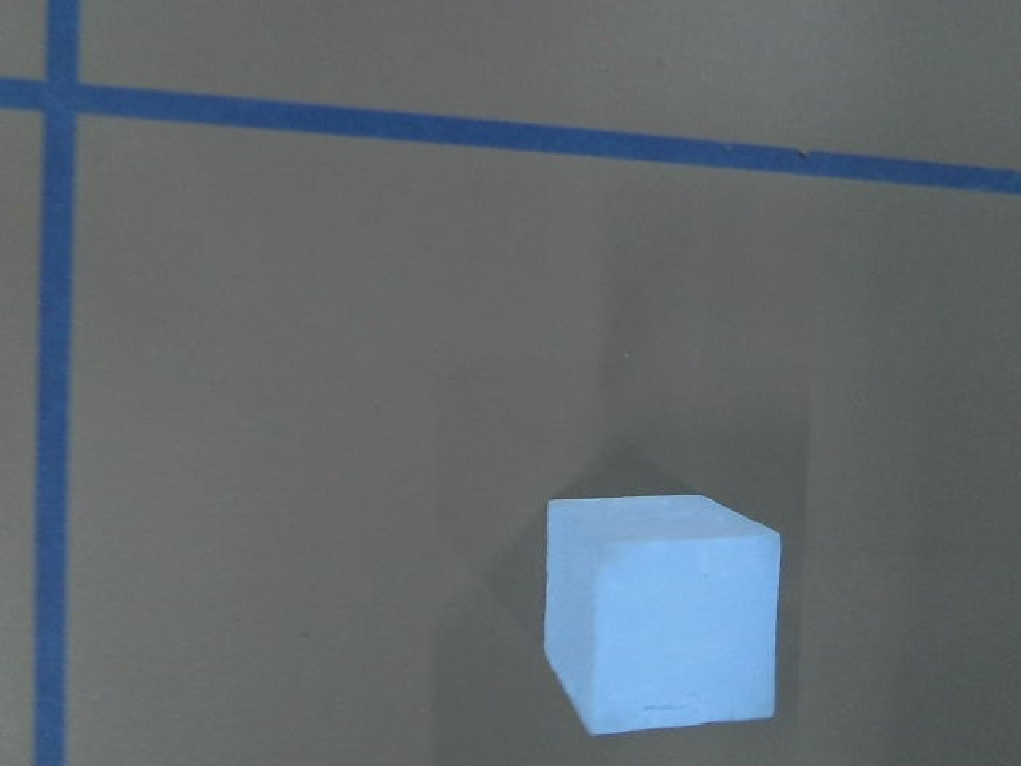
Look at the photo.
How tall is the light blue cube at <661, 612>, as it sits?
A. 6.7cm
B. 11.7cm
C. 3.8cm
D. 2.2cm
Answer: A
